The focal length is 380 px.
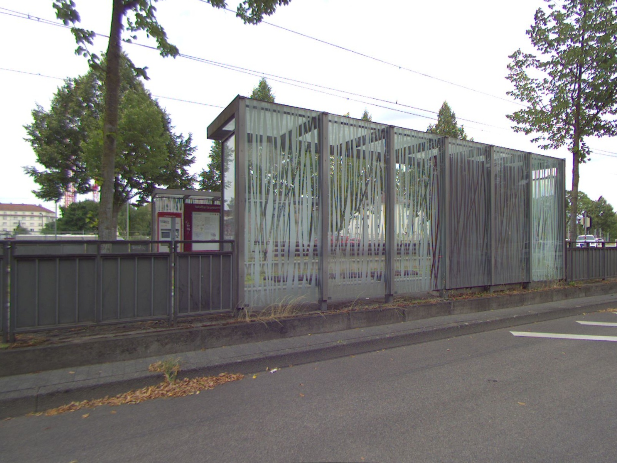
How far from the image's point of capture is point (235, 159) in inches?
189

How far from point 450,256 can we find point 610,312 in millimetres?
3391

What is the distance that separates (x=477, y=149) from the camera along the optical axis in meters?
7.03

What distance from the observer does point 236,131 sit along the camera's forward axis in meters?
4.81

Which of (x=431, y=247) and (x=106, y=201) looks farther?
(x=431, y=247)

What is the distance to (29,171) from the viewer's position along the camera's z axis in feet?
82.4

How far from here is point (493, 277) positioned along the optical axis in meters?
7.09

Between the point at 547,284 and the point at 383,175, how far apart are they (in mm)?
4707

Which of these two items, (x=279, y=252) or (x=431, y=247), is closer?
(x=279, y=252)

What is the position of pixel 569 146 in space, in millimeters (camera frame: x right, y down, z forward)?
(6484, -2028, 9003)

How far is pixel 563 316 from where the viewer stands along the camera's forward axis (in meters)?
6.47

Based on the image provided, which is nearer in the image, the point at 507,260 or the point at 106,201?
the point at 106,201

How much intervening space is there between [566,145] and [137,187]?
88.2 feet

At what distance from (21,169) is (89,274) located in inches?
1022

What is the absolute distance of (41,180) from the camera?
24527mm

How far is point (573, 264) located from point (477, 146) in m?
3.85

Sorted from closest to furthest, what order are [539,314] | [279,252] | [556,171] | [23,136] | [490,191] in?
[279,252] < [539,314] < [490,191] < [556,171] < [23,136]

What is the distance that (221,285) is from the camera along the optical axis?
15.7 ft

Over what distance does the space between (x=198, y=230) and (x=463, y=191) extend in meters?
12.3

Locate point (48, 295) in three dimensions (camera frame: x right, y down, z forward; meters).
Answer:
(-2.55, 0.61, 3.94)

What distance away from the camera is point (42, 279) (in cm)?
394

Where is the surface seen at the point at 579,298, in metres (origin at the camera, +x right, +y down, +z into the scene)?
(5.52, 1.32, 7.35)

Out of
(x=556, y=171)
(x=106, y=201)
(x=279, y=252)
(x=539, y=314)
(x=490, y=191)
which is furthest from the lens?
(x=556, y=171)
